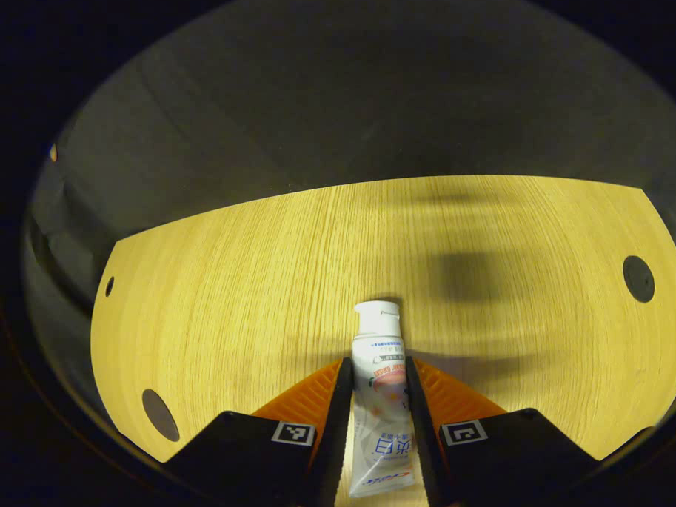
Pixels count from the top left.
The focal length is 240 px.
Please report the distance between the lens and pixel (303, 139). Answer in a sentence.
That's 18.0 cm.
Please report the distance between the lens and the toothpaste at (380, 381). Answer in a sentence.
That's 12.1 cm.
Please report the distance between the lens and the desktop at (238, 285). Answer in a sentence.
That's 23.1 cm.
